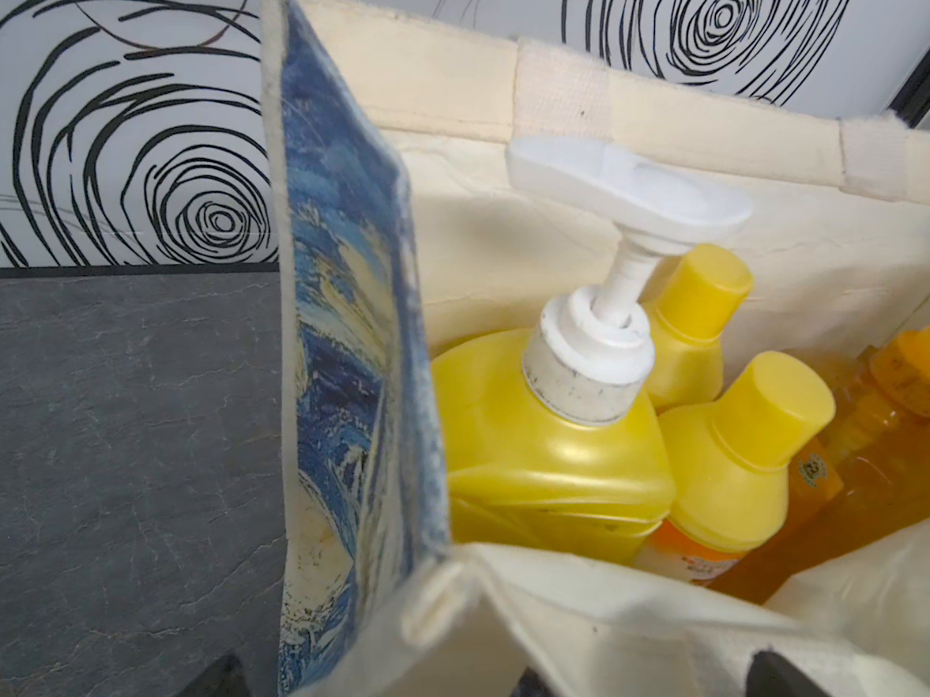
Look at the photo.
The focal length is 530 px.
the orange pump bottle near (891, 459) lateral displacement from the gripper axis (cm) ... right by 17.9
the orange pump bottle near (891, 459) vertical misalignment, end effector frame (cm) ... down by 5.3
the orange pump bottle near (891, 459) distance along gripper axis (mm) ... 135
